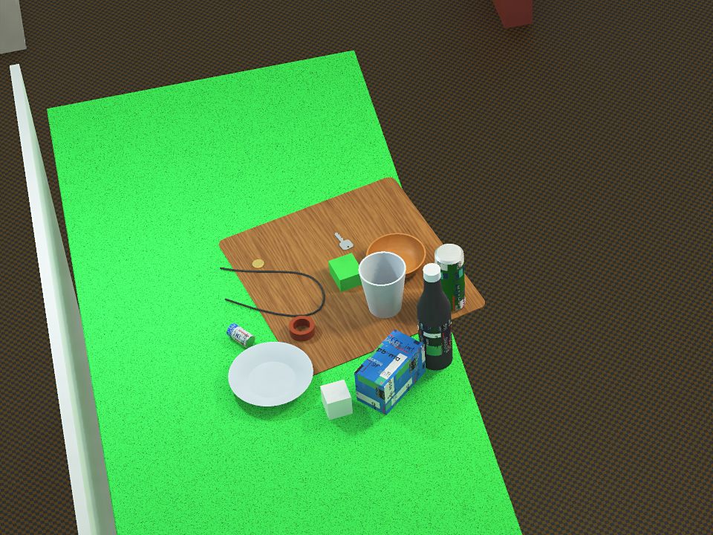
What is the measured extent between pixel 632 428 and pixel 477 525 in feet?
4.08

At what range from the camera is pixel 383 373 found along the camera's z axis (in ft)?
11.19

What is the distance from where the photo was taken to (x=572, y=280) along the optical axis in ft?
15.63

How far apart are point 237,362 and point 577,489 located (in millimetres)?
1110

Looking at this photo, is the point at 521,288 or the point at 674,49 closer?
the point at 521,288

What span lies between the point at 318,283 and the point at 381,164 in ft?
1.15

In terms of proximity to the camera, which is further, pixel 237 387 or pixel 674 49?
pixel 674 49

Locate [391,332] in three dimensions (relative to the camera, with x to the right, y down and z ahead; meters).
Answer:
(0.063, 0.116, 3.477)

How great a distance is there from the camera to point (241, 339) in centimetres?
356.4

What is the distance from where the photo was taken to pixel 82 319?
3652 mm

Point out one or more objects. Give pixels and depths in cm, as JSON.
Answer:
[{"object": "key", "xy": [344, 244], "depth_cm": 374.0}, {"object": "can", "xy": [451, 273], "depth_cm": 352.5}]

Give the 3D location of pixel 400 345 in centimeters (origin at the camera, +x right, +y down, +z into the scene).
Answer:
(7.8, 13.9, 345.3)

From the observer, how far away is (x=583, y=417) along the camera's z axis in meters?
4.46

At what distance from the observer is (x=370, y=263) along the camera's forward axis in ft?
11.77

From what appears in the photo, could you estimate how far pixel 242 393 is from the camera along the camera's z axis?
3.48 m

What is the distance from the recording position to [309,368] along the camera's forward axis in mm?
3504

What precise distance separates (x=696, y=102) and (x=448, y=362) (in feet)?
6.35

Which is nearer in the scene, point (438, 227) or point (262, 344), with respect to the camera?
point (262, 344)
